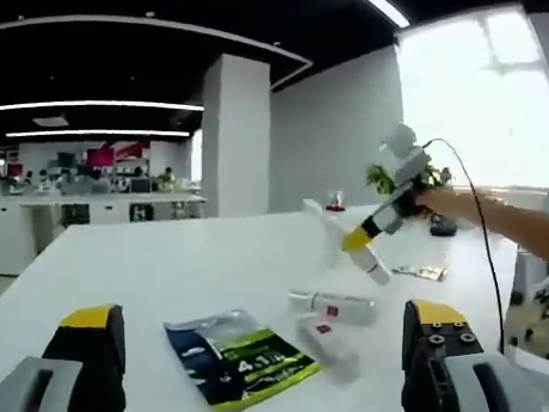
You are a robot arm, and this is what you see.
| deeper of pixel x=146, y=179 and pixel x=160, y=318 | Pixel x=146, y=179. |
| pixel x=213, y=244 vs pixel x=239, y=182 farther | Pixel x=239, y=182. |
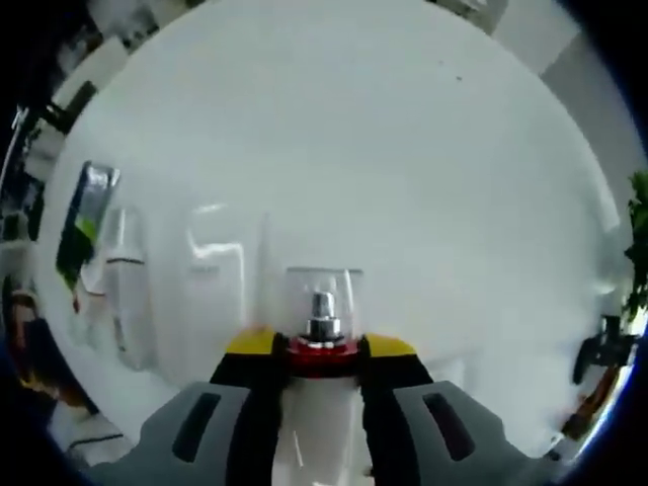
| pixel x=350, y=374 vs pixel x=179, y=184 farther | Pixel x=179, y=184. |
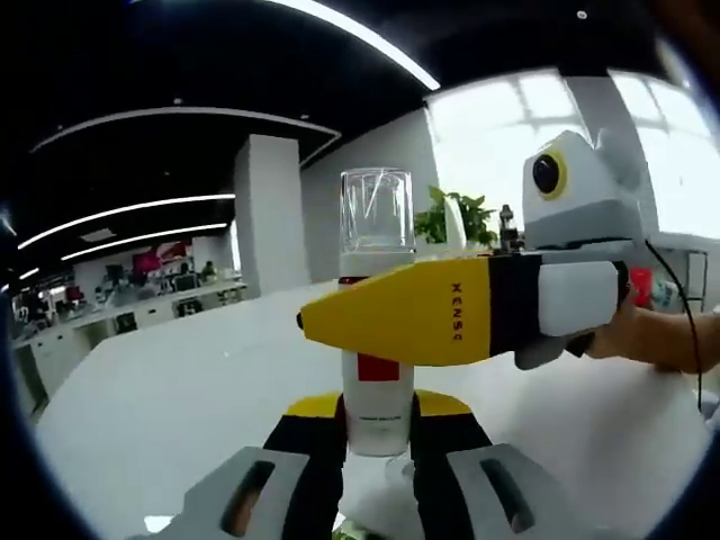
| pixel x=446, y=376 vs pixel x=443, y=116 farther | Pixel x=443, y=116. |
